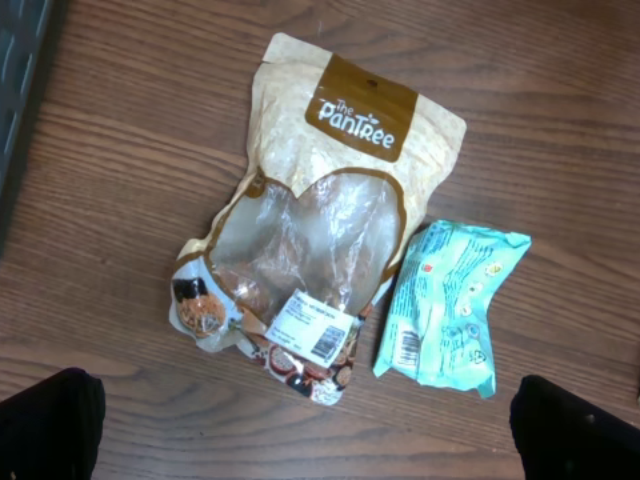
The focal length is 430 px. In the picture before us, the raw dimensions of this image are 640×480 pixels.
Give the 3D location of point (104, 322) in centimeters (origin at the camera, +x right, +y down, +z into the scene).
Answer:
(-14.9, 5.7, 29.4)

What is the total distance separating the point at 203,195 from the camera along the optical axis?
30.4 centimetres

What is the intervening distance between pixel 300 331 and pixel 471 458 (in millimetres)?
169

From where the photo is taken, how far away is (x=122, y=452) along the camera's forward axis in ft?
0.962

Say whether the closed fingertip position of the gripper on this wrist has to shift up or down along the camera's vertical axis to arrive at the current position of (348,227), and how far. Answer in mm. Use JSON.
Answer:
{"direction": "up", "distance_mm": 42}

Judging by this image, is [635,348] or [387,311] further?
[635,348]

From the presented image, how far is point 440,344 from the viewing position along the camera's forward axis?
28.9cm

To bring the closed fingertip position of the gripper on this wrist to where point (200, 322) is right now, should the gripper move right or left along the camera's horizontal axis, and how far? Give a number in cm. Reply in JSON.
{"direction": "left", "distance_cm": 7.0}

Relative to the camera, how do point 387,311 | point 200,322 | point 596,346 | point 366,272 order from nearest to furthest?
point 200,322 → point 366,272 → point 387,311 → point 596,346

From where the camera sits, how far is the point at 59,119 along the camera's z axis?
293 millimetres

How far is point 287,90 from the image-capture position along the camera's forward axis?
0.287 meters

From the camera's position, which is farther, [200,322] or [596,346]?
[596,346]

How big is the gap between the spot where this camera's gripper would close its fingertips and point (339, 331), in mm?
189

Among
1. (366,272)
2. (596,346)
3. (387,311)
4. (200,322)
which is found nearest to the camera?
(200,322)

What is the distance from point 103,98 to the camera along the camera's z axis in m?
0.297

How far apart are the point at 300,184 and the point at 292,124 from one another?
0.133ft

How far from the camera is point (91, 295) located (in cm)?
29.3

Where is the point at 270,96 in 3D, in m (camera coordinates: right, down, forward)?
(-0.033, -0.095, 0.287)

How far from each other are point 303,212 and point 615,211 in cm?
24.8

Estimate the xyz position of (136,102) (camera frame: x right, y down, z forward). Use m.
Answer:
(-0.129, -0.097, 0.299)

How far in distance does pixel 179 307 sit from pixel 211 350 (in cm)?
3.6

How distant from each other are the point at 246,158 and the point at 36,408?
0.819ft

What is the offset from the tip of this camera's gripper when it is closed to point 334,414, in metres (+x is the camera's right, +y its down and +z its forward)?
(0.014, 0.091, 0.217)

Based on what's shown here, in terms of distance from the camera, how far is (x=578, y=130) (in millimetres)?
339

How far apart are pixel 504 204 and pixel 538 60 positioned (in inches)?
4.53

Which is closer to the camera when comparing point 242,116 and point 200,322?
point 200,322

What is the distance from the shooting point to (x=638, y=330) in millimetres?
341
